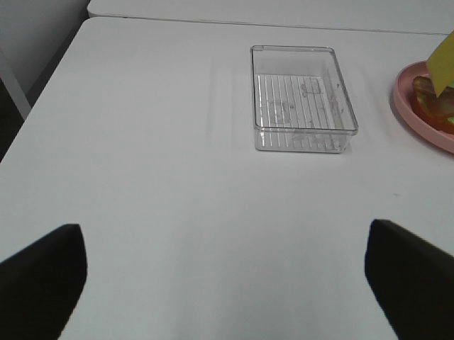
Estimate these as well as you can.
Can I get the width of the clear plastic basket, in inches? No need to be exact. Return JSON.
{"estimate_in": 5}
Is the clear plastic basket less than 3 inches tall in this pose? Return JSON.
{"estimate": true}
